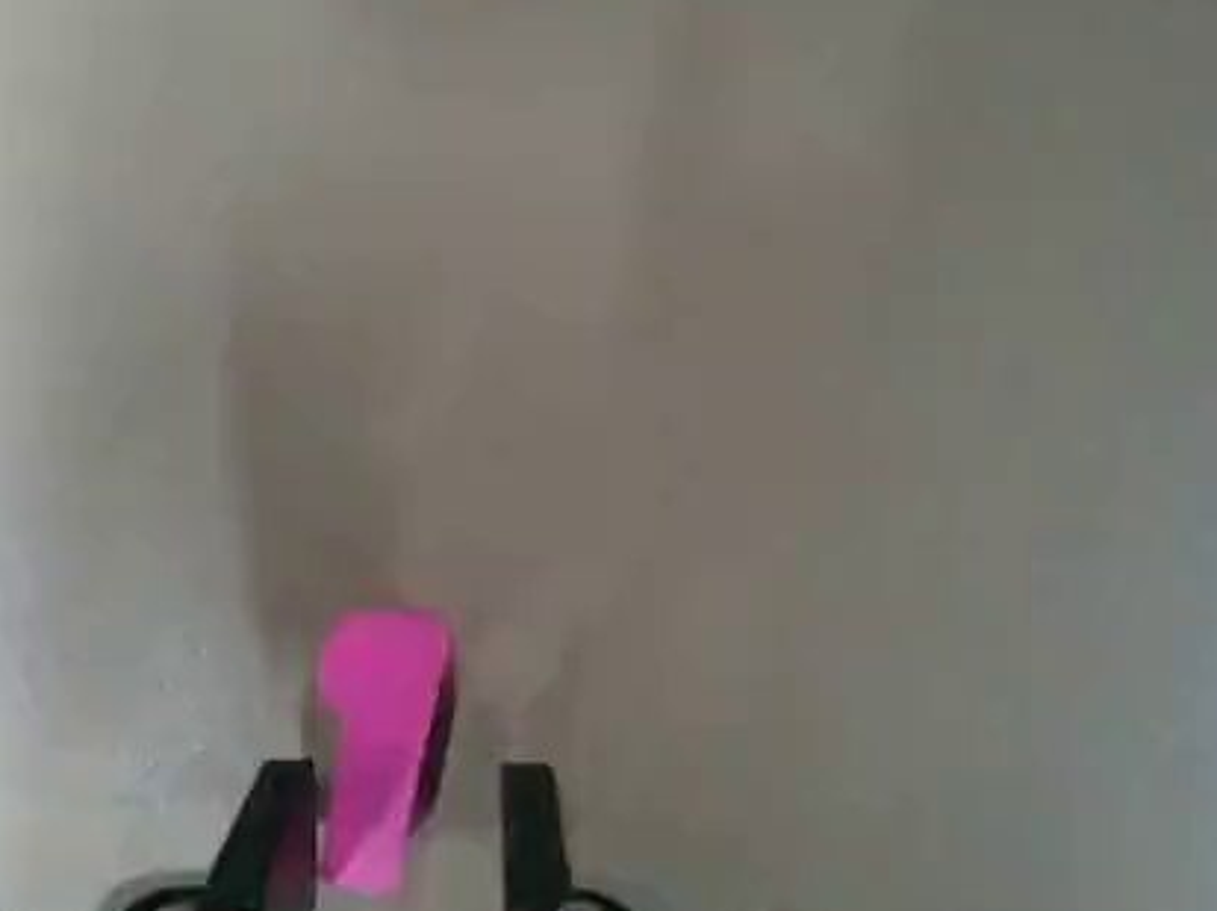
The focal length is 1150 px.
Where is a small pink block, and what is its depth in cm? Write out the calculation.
Location: (384, 673)
Opposite edges: (349, 888), (393, 611)
Apparent span = sqrt((393 - 349)^2 + (888 - 611)^2) = 280 px
Real span: about 3.8 cm
Distance = focal length * real span / apparent span = 1150 * 3.8 / 280 = 15.6 cm
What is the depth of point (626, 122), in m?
0.140
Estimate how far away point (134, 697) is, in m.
0.165
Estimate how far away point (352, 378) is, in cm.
15.1
